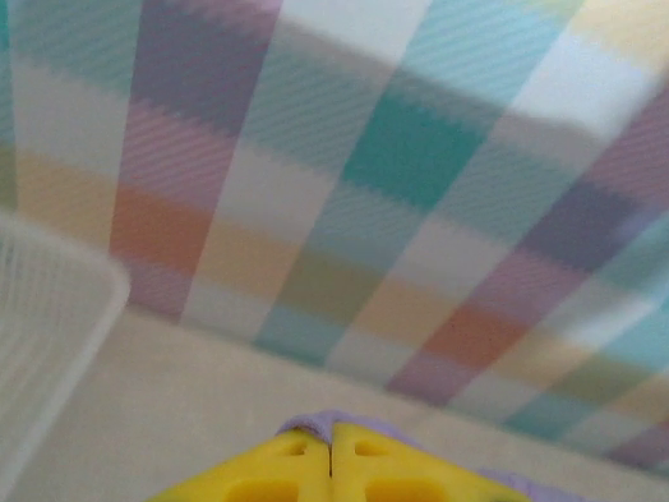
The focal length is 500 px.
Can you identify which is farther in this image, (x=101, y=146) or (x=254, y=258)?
(x=254, y=258)

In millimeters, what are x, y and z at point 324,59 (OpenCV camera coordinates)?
(-7, -135, 357)

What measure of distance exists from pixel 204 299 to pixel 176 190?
0.14m

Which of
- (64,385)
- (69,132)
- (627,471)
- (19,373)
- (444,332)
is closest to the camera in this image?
(64,385)

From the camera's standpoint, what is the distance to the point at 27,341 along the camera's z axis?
1.561 ft

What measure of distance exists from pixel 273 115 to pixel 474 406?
45.9 cm

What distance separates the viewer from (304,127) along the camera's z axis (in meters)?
0.39

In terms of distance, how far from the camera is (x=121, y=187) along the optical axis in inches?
17.49

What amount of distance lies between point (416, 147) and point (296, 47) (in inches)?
4.69

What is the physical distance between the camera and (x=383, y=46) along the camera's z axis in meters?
0.35

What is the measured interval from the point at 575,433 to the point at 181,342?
53.2cm

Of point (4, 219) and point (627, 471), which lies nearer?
point (4, 219)

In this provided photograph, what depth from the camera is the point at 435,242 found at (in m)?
0.46

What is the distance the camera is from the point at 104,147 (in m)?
0.42

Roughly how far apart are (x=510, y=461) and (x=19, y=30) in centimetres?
66.5

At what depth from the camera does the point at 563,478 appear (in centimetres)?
63.2

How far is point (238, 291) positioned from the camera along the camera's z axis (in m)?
0.53

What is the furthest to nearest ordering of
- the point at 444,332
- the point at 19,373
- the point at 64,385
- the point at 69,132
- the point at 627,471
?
the point at 627,471
the point at 444,332
the point at 19,373
the point at 69,132
the point at 64,385

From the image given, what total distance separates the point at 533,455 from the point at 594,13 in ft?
1.73

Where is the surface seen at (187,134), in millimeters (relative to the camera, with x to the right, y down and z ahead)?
(-119, -94, 405)

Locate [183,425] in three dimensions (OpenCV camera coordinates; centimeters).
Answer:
(-14.9, 17.3, 48.8)

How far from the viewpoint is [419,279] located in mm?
497
